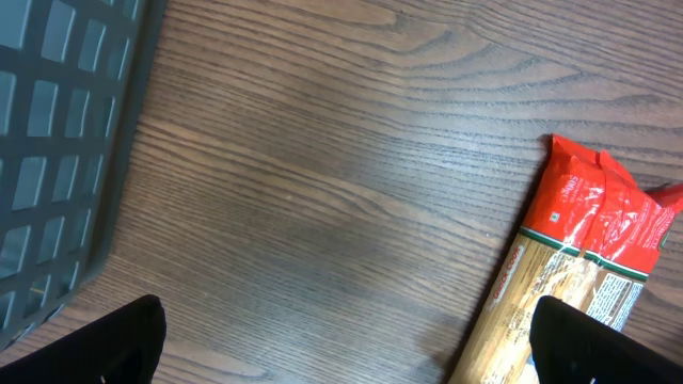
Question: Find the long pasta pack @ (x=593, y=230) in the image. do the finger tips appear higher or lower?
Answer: lower

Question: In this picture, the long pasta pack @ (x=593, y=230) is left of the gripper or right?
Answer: right

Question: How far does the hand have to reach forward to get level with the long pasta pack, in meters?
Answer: 0.110

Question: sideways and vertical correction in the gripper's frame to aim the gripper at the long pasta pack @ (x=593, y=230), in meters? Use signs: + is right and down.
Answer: (0.155, 0.042)

